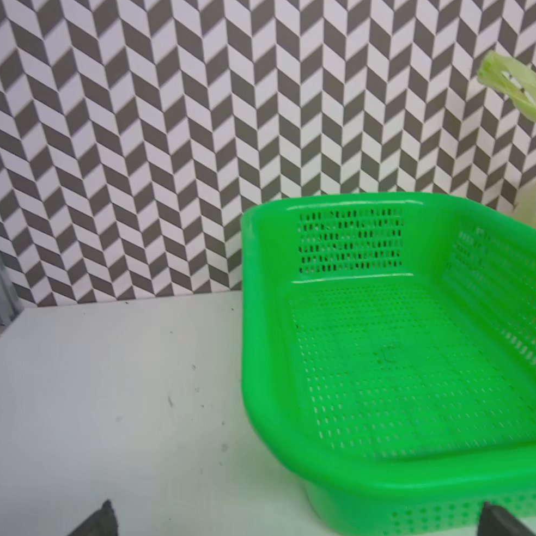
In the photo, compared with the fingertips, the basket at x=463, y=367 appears higher.
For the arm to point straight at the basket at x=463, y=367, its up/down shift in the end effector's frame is 10.2 centimetres down.
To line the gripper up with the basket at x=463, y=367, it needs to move 16.6 centimetres right.
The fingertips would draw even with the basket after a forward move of 20.8 centimetres.
